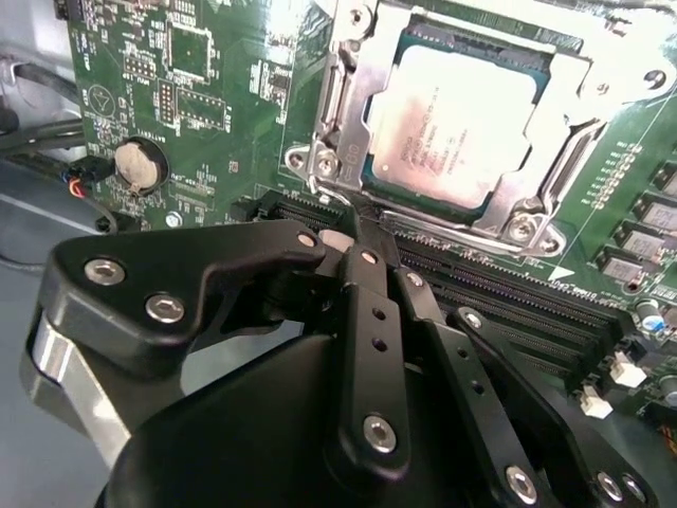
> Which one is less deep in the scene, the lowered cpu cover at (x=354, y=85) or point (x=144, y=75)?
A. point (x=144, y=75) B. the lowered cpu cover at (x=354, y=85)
B
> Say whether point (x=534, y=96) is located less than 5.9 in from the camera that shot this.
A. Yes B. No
A
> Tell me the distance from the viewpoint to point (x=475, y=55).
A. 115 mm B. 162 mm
A
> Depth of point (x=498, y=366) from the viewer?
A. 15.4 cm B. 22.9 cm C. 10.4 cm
C
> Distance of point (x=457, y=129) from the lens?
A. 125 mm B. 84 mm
A
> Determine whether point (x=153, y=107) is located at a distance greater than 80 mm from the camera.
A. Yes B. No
A
